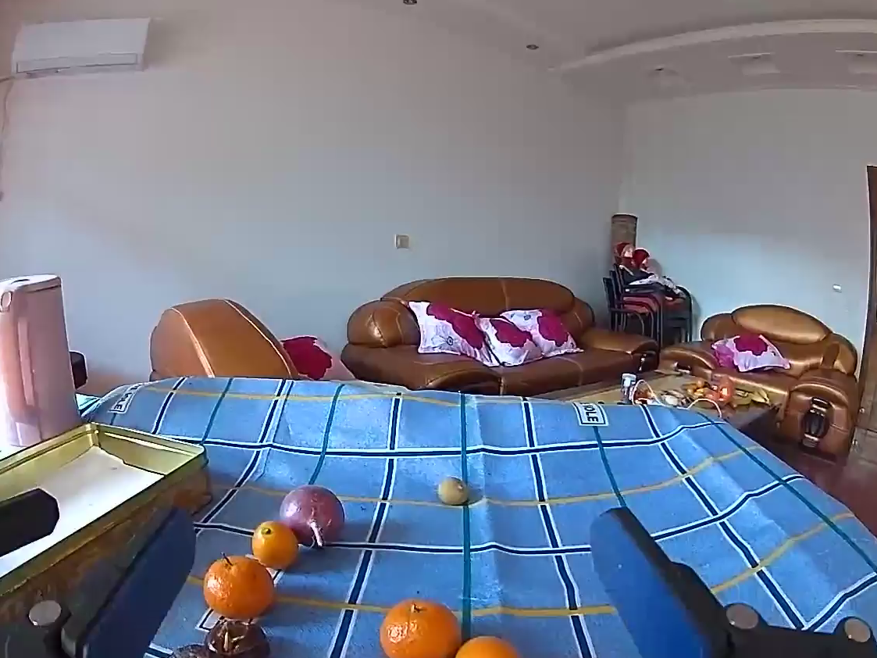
Q1. To move the pink kettle located at (23, 312) farther from the frame's centre, would a left or right pan of the camera help?
A1. right

Q2. If I nudge the round purple beet located at (314, 513) away from the pink kettle located at (23, 312), which way does it travel in the photo, right or left?
A2. right

Q3. If the robot must leave behind whichever item appears nearer the top of the photo, which of the pink kettle located at (23, 312) or the round purple beet located at (314, 513) does it take?
A3. the round purple beet

